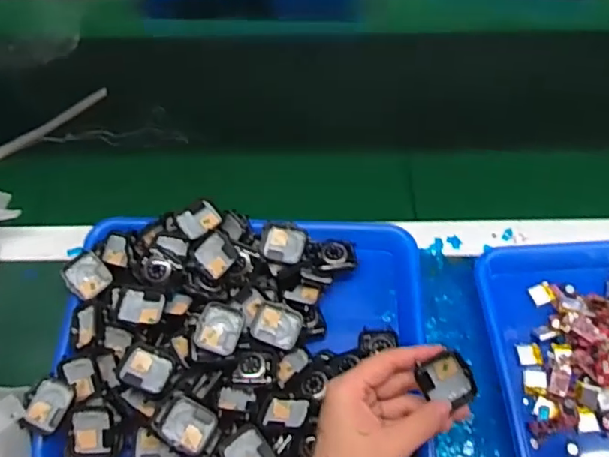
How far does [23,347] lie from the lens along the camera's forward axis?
55.3 centimetres

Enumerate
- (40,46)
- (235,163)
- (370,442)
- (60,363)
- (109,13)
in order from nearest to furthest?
1. (370,442)
2. (60,363)
3. (235,163)
4. (109,13)
5. (40,46)

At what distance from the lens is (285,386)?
486mm

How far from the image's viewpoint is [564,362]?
508 millimetres

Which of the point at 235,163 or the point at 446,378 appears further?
the point at 235,163

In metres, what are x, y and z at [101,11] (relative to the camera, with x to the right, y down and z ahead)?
(-0.305, -0.326, 0.836)

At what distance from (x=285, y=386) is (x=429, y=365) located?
13.7 cm

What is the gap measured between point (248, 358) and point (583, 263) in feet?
1.132

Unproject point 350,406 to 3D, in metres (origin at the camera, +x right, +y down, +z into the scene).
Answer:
(0.032, 0.124, 0.392)

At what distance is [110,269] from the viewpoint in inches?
20.90

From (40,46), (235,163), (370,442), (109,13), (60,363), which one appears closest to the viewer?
(370,442)

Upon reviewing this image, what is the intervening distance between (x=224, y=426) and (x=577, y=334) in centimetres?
32.4

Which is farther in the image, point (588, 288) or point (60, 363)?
point (588, 288)

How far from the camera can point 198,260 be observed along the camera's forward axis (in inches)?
20.48

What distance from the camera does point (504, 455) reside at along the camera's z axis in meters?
0.479

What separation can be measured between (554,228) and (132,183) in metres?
0.469

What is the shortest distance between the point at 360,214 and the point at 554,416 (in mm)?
358

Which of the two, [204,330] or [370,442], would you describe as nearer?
[370,442]

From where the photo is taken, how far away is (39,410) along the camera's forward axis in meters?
0.468

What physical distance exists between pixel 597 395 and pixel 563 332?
0.190 ft

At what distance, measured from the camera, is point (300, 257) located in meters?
0.523

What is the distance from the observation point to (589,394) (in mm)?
492

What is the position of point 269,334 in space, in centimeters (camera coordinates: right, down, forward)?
(-3.1, 9.5, 50.4)
